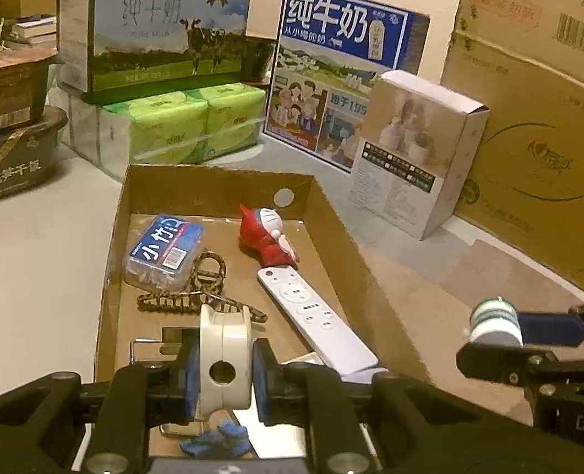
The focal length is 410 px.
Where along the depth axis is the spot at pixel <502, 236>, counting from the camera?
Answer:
582 millimeters
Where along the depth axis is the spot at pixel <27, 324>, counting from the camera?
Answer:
283 millimeters
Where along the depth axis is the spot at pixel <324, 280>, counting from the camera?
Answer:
411 millimeters
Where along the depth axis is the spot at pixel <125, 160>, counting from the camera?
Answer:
471 millimeters
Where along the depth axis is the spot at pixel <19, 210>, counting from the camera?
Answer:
402 millimeters
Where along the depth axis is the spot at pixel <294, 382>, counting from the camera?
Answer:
103 millimeters
